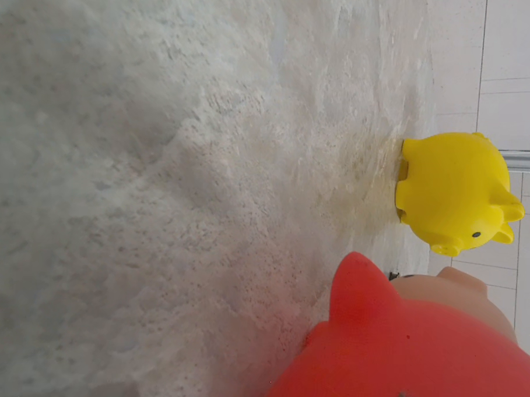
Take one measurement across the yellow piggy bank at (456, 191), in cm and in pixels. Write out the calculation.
Real size ≈ 10.6 cm
Edges: (443, 134), (469, 248)
Apparent size = √((469 − 443)² + (248 − 134)²) = 117 px
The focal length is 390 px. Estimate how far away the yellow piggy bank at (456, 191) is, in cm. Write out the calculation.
Depth = focal length × real size / apparent size = 390 × 10.6 / 117 = 35.3 cm
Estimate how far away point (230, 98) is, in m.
0.119
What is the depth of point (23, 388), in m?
0.068
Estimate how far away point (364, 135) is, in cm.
25.8
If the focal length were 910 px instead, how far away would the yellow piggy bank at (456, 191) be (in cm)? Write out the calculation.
Depth = focal length × real size / apparent size = 910 × 10.6 / 117 = 82.4 cm
